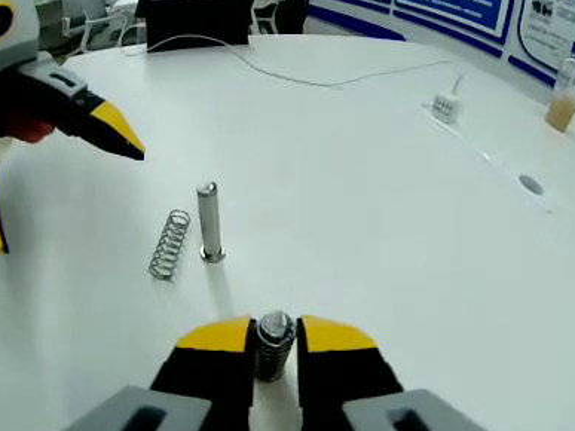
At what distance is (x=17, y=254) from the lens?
0.17 meters

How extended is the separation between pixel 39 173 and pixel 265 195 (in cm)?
23.1

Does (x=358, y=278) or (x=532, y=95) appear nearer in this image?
(x=358, y=278)

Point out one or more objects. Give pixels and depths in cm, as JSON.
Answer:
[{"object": "spring-fitted pin", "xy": [274, 335], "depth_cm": 11.3}]

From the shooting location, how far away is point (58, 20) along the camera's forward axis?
8.515 ft

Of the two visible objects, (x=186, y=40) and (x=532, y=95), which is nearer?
(x=186, y=40)

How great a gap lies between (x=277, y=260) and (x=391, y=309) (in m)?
0.08

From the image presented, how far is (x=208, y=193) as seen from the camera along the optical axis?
0.16 m

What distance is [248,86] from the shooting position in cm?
42.8

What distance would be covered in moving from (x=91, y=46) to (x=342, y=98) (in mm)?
2065

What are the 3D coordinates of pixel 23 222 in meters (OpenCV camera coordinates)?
(-0.220, 0.015, 0.194)

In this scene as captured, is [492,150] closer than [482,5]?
Yes

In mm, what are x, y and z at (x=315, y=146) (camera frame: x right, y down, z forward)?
(30, -71, 319)

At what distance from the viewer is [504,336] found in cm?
16.9

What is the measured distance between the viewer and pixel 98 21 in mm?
1472

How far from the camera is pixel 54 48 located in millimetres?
2806

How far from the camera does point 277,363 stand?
130mm

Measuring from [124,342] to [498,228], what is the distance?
0.31 meters
